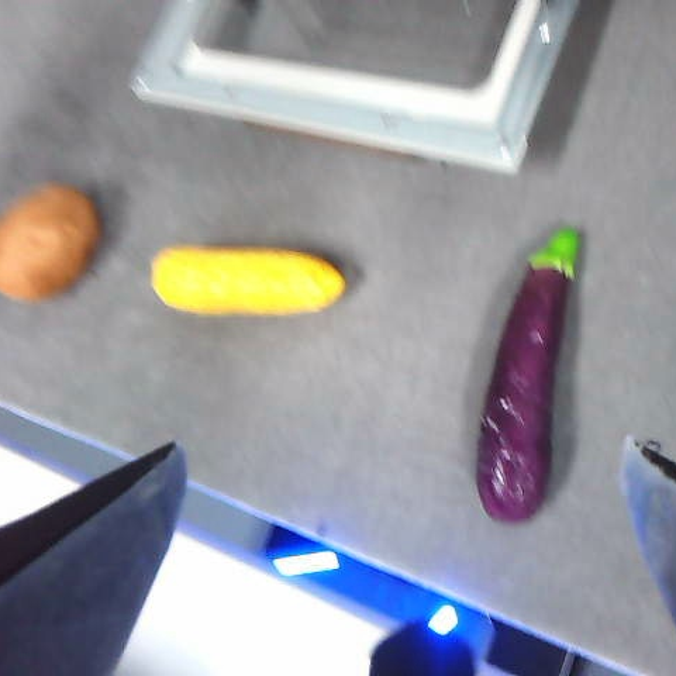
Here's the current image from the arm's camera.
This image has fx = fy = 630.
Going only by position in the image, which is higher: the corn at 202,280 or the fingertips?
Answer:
In the image, the corn at 202,280 appears higher than the fingertips.
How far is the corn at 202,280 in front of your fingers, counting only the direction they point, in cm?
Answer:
Something like 28.8 cm.
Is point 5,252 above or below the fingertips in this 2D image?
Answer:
In the 2D image, point 5,252 is above the fingertips.
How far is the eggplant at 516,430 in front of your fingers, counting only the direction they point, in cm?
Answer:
Something like 18.8 cm.
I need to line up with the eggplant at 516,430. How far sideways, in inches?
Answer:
Looks like 2.1 in to the right.
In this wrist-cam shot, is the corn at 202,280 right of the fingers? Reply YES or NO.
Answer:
NO
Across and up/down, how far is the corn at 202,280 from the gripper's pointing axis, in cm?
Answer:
It's 13.5 cm to the left and 4.2 cm down in the gripper's frame.
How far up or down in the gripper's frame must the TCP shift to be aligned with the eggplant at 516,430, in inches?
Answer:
Go 3.7 in down.
